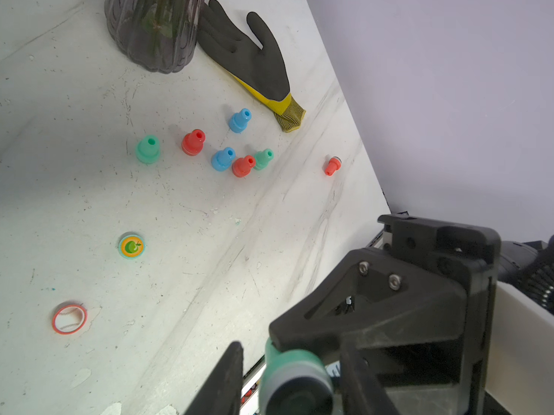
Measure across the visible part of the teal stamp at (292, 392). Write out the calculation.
Physical span ~ 2.5 cm
Endpoints: (259, 387), (332, 399)
Span in pixels = sqrt((332 - 259)**2 + (399 - 387)**2) = 74 px
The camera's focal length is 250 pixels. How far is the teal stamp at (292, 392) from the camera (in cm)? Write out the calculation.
Distance from the camera = focal length * physical span / span in pixels = 250 * 2.5 / 74 = 8.4 cm
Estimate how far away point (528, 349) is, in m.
0.101
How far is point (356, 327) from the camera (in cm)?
10.0
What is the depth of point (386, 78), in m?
0.606
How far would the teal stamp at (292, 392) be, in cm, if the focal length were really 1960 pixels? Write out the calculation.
Distance from the camera = focal length * physical span / span in pixels = 1960 * 2.5 / 74 = 66.2 cm
